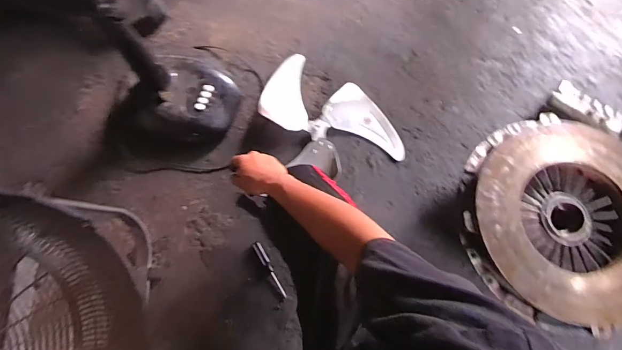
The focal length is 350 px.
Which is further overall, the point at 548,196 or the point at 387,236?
the point at 548,196

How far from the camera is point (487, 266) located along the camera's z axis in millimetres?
736

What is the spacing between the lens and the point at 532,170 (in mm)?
763

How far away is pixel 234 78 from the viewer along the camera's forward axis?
0.952 meters

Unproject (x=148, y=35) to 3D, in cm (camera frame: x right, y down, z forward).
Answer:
(-44.7, -38.6, 96.9)

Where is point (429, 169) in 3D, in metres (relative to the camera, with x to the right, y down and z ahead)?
(0.304, -0.014, 0.900)

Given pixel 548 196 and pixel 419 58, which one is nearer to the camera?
pixel 548 196

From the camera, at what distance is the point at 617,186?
0.748 metres

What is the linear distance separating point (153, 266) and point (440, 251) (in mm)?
681

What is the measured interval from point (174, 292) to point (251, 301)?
7.07 inches

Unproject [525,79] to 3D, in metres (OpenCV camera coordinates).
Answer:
(0.584, -0.261, 0.950)

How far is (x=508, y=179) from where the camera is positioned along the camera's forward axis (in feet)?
2.492

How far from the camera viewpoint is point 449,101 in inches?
37.81

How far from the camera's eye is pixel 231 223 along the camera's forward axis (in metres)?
0.867

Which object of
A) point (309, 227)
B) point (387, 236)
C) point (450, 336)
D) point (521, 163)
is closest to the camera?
point (450, 336)

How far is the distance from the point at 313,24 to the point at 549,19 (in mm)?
689

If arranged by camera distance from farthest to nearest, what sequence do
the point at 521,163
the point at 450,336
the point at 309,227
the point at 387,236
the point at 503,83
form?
the point at 503,83, the point at 521,163, the point at 309,227, the point at 387,236, the point at 450,336

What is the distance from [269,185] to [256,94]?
432mm

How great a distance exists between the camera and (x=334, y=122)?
0.918 m

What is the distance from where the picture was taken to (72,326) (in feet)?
2.162

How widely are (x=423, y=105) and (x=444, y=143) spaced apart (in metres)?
0.122

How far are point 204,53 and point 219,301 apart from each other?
651 millimetres

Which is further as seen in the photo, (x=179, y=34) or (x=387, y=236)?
(x=179, y=34)
